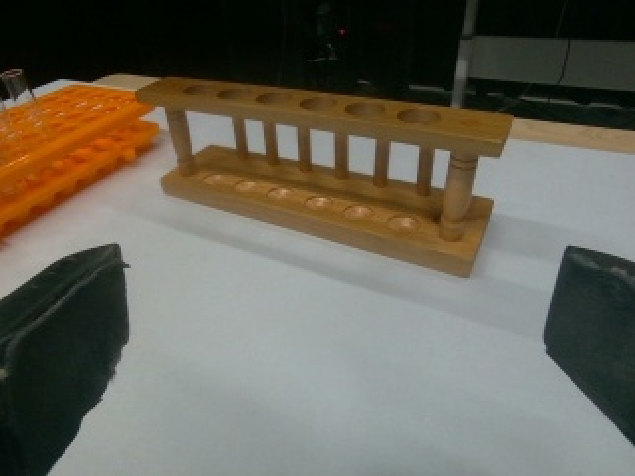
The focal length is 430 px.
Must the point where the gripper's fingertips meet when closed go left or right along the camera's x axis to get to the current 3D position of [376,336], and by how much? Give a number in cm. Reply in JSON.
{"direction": "right", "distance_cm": 2.8}

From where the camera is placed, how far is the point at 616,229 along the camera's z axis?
28.5cm

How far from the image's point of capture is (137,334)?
0.755ft

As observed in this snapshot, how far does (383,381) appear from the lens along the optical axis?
0.202m

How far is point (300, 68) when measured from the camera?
5.428ft

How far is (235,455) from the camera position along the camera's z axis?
17.7 centimetres

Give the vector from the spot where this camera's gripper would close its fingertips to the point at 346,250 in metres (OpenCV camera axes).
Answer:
(0.016, 0.002, 0.167)

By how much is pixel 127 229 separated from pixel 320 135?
201mm

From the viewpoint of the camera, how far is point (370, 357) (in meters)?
0.213

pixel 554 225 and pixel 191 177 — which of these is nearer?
pixel 554 225

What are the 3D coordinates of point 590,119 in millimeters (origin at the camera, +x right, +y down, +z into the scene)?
(1115, -484, 1827)

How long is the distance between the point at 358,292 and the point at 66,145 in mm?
255

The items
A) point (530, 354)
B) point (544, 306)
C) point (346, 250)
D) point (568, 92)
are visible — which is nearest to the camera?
point (530, 354)

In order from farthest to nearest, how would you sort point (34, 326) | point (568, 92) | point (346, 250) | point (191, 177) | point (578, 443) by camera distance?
point (568, 92) → point (191, 177) → point (346, 250) → point (578, 443) → point (34, 326)

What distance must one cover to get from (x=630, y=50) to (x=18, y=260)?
1735 mm

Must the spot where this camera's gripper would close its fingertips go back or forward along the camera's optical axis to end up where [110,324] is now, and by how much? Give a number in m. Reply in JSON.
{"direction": "back", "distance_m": 0.035}

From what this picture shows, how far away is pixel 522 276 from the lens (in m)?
0.254

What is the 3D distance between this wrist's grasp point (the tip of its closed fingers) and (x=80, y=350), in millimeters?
61

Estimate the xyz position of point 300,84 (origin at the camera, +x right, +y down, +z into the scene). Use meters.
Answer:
(-0.068, -0.605, 1.694)

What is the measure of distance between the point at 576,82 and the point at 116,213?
1.662 meters

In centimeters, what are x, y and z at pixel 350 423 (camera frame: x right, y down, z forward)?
(1.4, 8.0, 18.7)

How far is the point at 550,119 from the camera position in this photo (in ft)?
6.060

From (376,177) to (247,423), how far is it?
7.38 inches

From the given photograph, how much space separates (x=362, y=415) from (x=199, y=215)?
0.194 metres

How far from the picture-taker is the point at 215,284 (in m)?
0.259

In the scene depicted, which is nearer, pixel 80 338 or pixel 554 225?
pixel 80 338

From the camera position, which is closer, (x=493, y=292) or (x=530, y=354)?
(x=530, y=354)
